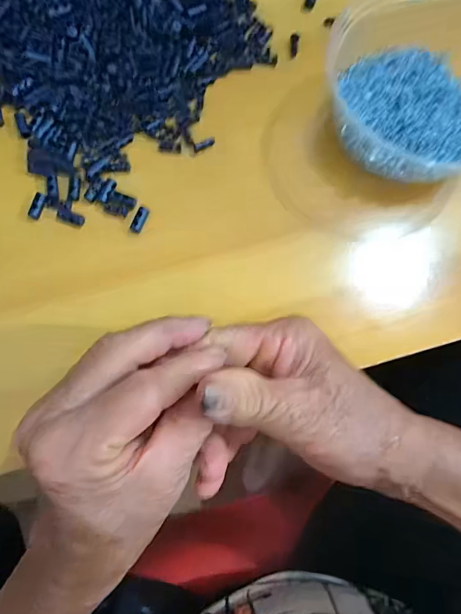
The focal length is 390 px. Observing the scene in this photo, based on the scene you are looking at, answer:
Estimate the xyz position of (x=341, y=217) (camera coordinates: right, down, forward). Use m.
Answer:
(0.078, -0.063, 0.283)

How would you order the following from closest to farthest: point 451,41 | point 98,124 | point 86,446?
1. point 86,446
2. point 98,124
3. point 451,41

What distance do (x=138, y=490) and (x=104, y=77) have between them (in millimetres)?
277

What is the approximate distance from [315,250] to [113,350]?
0.166 metres

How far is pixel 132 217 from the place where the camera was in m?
0.272

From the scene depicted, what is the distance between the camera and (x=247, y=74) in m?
0.301

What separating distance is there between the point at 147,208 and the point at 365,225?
0.505ft

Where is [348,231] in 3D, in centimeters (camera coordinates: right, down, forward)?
(8.2, -5.3, 28.2)

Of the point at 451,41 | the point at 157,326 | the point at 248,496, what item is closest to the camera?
the point at 157,326

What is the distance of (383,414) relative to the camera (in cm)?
18.8

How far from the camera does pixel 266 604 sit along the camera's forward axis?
0.283 meters

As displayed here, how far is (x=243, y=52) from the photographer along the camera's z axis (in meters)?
0.301

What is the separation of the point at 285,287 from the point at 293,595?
0.222m

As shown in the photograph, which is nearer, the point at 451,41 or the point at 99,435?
the point at 99,435

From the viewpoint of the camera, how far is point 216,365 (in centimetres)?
18.3

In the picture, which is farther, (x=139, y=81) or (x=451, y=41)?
(x=451, y=41)

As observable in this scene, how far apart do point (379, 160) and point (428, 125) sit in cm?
3.9

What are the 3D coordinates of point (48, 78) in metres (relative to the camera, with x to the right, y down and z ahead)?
(-0.133, -0.167, 0.278)

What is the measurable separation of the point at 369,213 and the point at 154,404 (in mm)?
206

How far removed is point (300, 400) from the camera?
178mm

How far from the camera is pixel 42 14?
11.19 inches

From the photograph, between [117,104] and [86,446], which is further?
[117,104]

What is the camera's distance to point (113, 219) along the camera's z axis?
0.272 metres
